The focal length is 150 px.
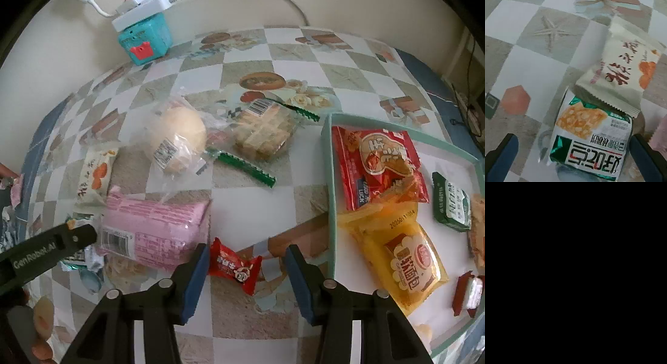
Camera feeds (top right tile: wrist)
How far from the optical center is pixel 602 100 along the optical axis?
0.406ft

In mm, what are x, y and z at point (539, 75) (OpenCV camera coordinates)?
(-35, -16, 143)

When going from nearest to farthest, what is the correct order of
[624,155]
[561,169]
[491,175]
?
[491,175] < [624,155] < [561,169]

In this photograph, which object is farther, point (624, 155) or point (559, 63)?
point (559, 63)

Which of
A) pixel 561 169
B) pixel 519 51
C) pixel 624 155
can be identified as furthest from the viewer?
pixel 519 51

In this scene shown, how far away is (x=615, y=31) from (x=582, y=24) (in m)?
0.04

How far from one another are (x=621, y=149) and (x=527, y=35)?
0.483ft

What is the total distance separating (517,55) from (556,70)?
0.05 m

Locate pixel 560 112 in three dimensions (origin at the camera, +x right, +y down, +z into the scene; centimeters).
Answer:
(-1.2, 1.6, 11.5)

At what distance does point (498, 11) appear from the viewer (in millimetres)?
160

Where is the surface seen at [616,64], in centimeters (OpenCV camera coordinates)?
(3.5, -2.3, 12.5)

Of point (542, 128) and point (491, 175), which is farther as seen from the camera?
point (542, 128)

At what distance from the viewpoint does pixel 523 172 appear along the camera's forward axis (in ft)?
0.41

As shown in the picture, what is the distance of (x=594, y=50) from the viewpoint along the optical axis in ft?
0.48

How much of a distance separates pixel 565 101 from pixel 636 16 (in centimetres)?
13.5

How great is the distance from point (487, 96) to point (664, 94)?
18.7cm

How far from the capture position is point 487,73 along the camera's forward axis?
14.4cm

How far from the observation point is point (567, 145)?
0.11 metres

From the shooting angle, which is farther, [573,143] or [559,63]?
[559,63]

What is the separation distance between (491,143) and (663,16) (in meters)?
0.26

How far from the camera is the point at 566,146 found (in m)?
0.11

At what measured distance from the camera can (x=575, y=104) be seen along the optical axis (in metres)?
0.12

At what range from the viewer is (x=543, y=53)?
0.15 m
